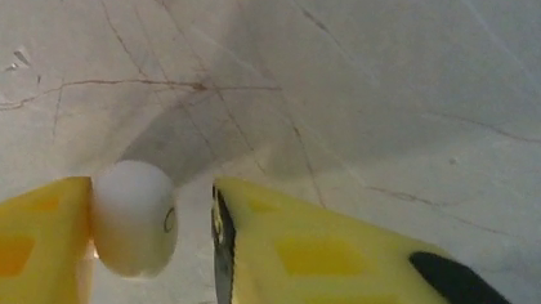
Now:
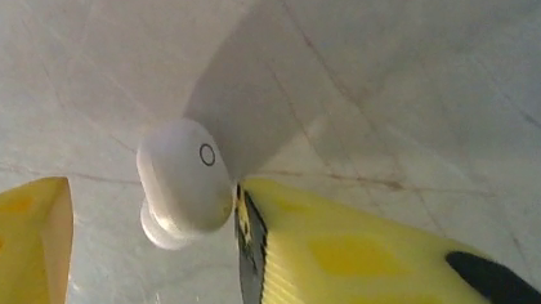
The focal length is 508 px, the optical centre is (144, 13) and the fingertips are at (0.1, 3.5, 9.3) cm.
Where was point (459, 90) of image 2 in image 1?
out of view
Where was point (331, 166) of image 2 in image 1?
[144, 72]
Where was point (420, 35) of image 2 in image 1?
out of view
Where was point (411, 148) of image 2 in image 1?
[212, 49]
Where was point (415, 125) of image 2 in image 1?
[215, 25]
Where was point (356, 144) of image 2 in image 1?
[165, 48]
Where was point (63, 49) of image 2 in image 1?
out of view
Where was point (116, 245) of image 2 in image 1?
out of view
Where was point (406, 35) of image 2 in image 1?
out of view
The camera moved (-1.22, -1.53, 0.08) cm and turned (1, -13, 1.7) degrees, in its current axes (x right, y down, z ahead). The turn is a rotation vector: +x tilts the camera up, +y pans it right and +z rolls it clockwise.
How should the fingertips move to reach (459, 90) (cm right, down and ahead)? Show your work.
In image 1: out of view, so can't triangulate
Depth by eye ≈ 7.8 cm
Right of the camera = (x − centre x) × depth ÷ focal length = (459 − 144) × 7.8 ÷ 508 = 4.8 cm
Down from the camera = (y − centre y) × depth ÷ focal length = (90 − 13) × 7.8 ÷ 508 = 1.2 cm
From the fingertips = (right, down, depth) − fingertips = (4.8, 1.2, 7.8) − (0.1, 3.5, 9.3) = (4.7, -2.3, -1.5) cm
If I closed now, would that point be between the fingertips? no
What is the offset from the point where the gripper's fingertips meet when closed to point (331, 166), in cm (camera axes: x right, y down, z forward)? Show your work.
In image 1: (144, 72)
Lens distortion: small
Corrected for the turn = (144, 72) rotated by (-1, 13, -1.7) degrees = (263, 81)
Shift in y = 81 − 166 = -85 px
Pixels from centre = 81 − 13 = 68 px
Depth = (focal length × move down − pixels from centre × move ahead) ÷ shift = (508 × (-1.53) − 68 × 0.08) ÷ (-85) = (-777.24 − 5.44) ÷ (-85) = -782.68 ÷ (-85) = 9.2 cm
Right of the camera = (x − centre x) × depth ÷ focal length = (331 − 144) × 9.2 ÷ 508 = 3.4 cm
Down from the camera = (y − centre y) × depth ÷ focal length = (166 − 13) × 9.2 ÷ 508 = 2.8 cm
From the fingertips = (right, down, depth) − fingertips = (3.4, 2.8, 9.2) − (0.1, 3.5, 9.3) = (3.3, -0.7, -0.1) cm
If I closed now, would that point be between the fingertips? maybe
